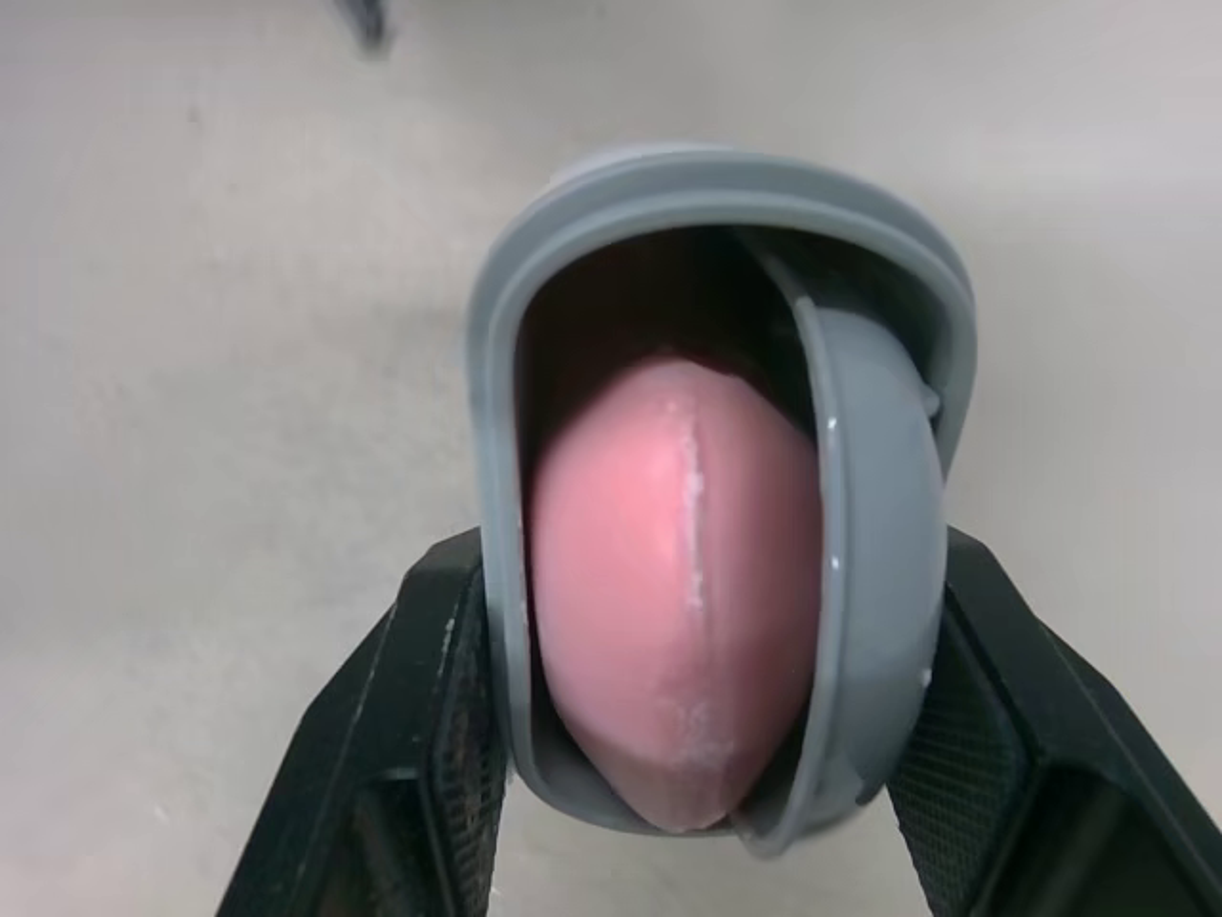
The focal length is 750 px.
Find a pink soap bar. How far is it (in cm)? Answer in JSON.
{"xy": [676, 520], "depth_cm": 5.7}
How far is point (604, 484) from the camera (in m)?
0.061
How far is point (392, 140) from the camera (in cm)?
16.4
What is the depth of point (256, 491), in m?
0.153
